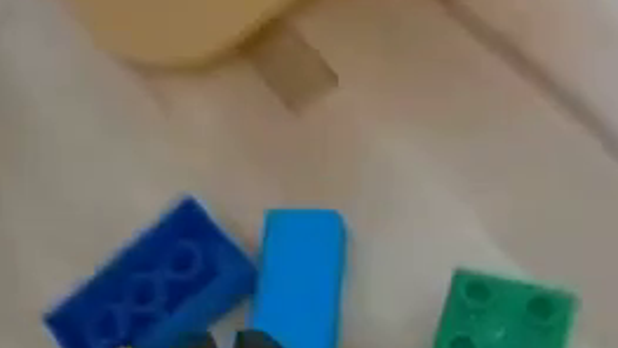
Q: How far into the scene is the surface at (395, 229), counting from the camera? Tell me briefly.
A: Its depth is about 25.8 cm.
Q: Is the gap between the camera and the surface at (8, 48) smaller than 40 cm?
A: yes
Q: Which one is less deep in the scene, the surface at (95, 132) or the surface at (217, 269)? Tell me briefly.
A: It's the surface at (217, 269).
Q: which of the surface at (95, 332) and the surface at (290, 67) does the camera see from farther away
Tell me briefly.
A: The surface at (290, 67), by depth.
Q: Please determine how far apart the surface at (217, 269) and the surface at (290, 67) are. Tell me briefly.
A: About 9.2 cm.
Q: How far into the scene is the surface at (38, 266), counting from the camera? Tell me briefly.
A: The camera is 27.6 cm from the surface at (38, 266).
